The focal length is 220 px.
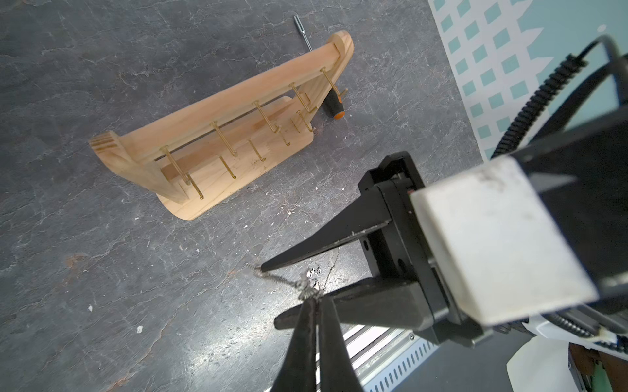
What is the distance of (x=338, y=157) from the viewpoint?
16.33 inches

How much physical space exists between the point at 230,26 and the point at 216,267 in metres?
0.37

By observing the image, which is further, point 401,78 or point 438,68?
point 438,68

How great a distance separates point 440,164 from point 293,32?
0.41m

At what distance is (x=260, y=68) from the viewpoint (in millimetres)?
383

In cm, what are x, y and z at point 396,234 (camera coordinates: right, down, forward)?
(3.9, 2.0, 10.8)

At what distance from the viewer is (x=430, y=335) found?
117 millimetres

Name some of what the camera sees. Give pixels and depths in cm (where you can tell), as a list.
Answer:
- table (102, 253): 27.3 cm
- necklace (283, 278)
- jewelry display stand (237, 100): 17.9 cm

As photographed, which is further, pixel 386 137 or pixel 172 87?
pixel 386 137

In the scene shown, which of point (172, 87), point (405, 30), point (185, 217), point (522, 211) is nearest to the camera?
point (522, 211)

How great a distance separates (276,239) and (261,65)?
0.931 feet

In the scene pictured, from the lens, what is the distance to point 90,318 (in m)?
0.26

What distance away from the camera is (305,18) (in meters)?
0.43

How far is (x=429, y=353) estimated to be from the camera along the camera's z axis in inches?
16.88

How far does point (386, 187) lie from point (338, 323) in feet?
0.22

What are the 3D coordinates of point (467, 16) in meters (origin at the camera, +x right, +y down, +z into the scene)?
(0.390, -0.421, 0.567)

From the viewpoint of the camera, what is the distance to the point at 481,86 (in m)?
0.58

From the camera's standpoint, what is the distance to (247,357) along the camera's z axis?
31.5 centimetres
